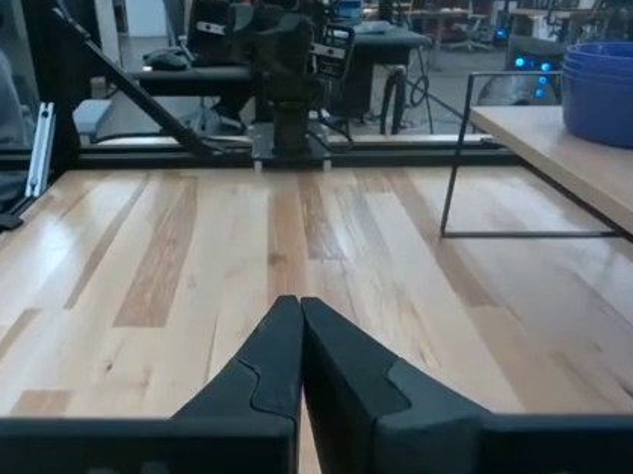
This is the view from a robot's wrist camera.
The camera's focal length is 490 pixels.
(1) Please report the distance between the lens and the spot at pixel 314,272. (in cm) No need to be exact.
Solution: 49 cm
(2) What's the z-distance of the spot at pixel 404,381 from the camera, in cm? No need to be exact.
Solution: 7 cm
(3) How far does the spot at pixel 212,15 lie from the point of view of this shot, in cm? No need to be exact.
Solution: 57 cm
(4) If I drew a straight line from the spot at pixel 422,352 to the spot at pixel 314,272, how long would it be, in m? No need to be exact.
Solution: 0.14 m
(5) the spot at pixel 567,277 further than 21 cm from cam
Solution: Yes
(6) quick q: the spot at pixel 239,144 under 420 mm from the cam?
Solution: No
